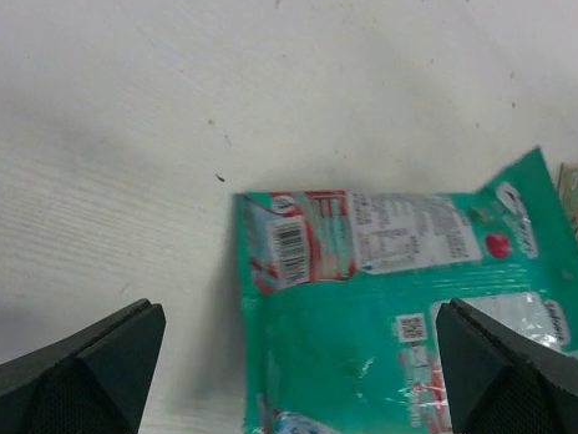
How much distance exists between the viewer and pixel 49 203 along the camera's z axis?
0.671 ft

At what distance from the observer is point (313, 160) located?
292 millimetres

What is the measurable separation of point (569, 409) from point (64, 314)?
0.192 meters

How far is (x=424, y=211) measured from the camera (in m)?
0.244

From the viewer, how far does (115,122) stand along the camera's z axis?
22.4 cm

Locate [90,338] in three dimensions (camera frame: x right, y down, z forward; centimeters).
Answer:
(-4.5, 2.7, 11.0)

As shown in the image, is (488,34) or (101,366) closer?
(101,366)

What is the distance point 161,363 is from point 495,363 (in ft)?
0.558

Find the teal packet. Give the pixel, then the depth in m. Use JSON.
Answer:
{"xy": [412, 323], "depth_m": 0.218}

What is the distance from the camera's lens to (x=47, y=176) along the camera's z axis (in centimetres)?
20.5

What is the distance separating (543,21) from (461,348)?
1.624ft

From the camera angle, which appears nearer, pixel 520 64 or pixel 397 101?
pixel 397 101

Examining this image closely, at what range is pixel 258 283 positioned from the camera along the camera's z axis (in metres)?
0.234

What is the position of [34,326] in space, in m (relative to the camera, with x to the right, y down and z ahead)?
(-0.102, 0.044, 0.197)

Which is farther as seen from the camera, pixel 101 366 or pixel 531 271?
pixel 531 271

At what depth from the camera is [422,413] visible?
205mm

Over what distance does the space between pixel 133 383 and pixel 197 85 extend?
0.165 meters

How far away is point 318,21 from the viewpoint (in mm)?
302
